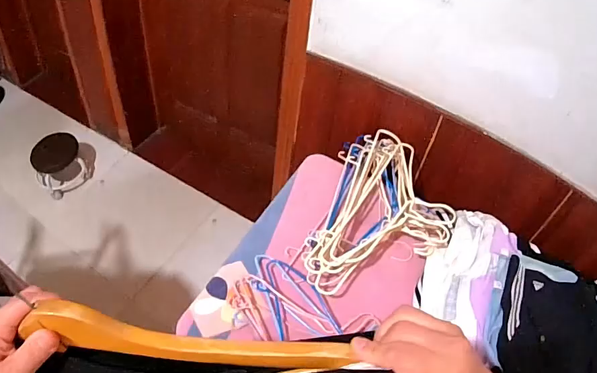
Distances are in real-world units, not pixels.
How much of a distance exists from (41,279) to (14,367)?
1.71 metres

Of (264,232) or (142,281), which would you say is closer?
(264,232)

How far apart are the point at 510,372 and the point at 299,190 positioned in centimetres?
63.3

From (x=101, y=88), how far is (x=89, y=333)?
1811mm

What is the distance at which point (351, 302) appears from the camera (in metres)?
0.84

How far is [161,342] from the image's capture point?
0.27 metres

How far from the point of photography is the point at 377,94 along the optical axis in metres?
1.09

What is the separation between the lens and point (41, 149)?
5.680 ft

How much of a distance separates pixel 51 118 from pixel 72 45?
80.6 centimetres

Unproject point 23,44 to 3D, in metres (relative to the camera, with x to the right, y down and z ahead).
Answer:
(-1.654, -0.917, 2.024)

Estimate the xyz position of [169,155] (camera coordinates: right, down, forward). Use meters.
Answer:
(-0.648, -0.162, 2.017)

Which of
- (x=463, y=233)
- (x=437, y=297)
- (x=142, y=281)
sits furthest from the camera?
(x=142, y=281)

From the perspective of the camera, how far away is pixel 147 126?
1978 mm

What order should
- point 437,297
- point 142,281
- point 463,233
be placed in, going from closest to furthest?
point 437,297 < point 463,233 < point 142,281

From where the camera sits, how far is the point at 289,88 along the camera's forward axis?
3.994 feet

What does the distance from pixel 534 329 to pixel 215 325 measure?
0.63 m

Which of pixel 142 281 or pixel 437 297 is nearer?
pixel 437 297

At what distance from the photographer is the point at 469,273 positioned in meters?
0.77

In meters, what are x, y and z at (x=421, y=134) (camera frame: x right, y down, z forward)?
(0.331, -0.142, 1.070)

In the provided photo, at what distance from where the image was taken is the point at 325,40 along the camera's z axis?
1057 millimetres

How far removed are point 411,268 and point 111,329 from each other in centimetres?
73.7

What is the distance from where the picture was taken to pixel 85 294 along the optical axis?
1580mm
